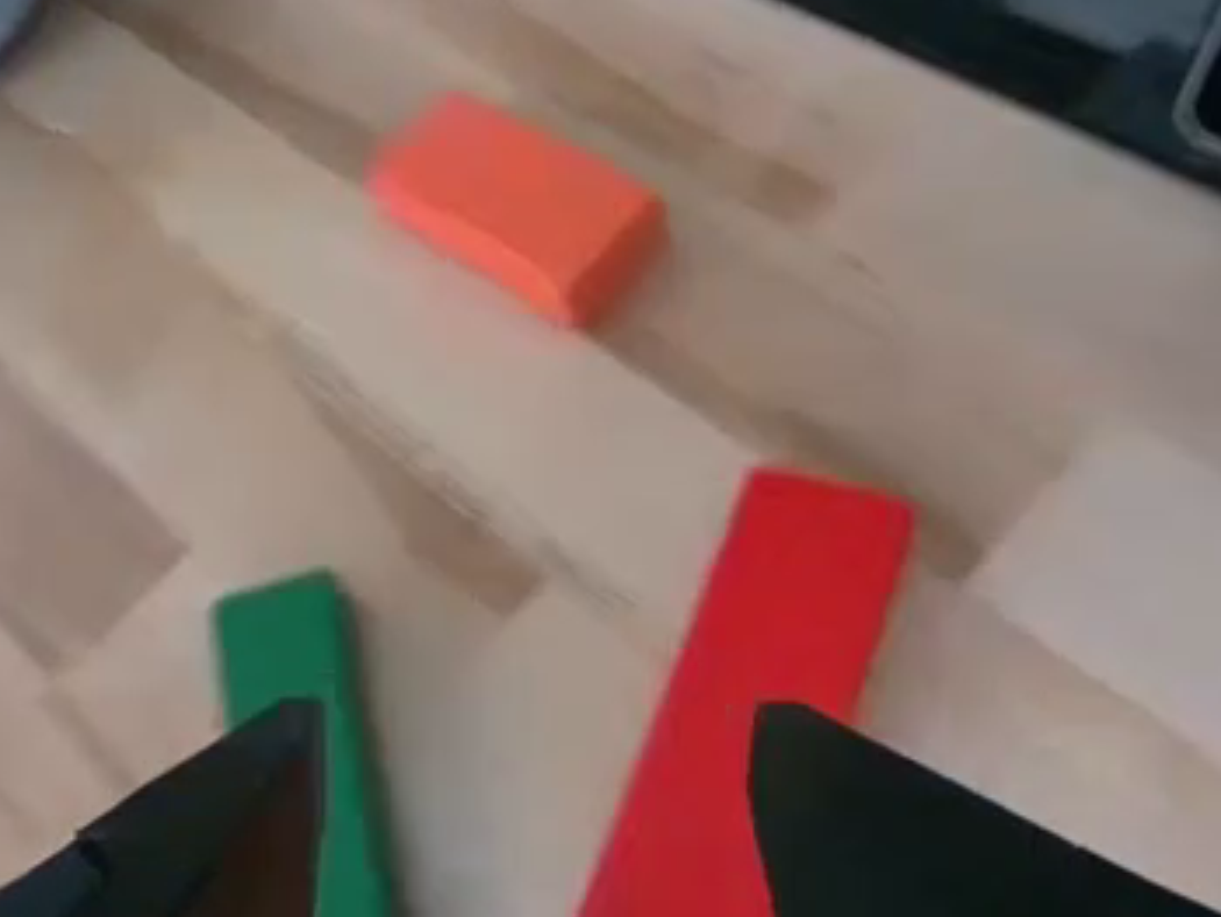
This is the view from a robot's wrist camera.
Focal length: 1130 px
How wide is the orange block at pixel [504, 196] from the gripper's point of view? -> 3.1 cm.
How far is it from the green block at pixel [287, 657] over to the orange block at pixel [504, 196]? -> 10.5 cm.
